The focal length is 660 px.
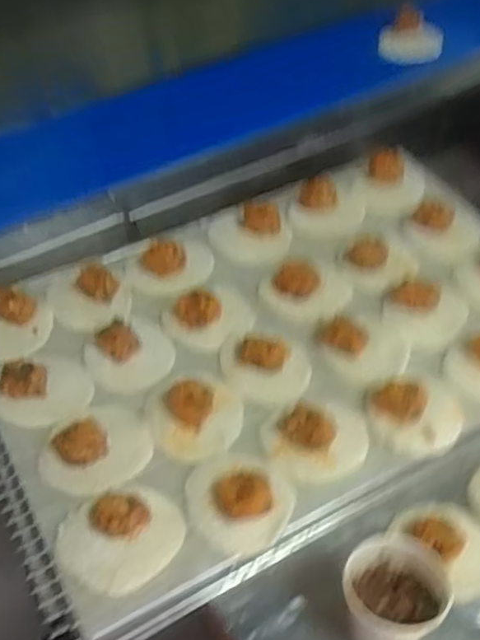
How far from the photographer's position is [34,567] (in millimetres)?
527

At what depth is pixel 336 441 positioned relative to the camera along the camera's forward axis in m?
0.57

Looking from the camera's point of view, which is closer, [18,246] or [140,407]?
[140,407]

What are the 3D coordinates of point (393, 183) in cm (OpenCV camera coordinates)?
(19.2, -16.7, 84.5)

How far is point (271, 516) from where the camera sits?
53.3cm

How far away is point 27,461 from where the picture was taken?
58.4 cm

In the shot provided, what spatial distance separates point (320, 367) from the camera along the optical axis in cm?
66.3

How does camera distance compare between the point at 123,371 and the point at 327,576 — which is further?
the point at 123,371

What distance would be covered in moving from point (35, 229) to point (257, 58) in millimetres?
483

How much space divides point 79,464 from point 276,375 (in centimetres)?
20.3

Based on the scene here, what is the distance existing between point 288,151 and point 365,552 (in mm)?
570

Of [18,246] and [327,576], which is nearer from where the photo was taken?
[327,576]

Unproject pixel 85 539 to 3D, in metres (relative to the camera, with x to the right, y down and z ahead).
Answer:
(-0.128, 0.182, 0.530)

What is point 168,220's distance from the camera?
2.720ft

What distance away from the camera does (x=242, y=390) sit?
633 millimetres

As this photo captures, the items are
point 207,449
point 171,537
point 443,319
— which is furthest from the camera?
point 443,319

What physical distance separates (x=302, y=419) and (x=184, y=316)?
18.5cm

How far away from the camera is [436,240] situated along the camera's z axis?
774 millimetres

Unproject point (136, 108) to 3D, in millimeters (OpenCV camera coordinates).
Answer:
(-155, -312, 1033)

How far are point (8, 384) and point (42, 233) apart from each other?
241 mm

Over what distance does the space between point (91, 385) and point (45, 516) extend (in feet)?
0.46

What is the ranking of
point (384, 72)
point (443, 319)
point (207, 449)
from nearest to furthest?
point (207, 449)
point (443, 319)
point (384, 72)

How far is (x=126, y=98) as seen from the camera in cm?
102.6
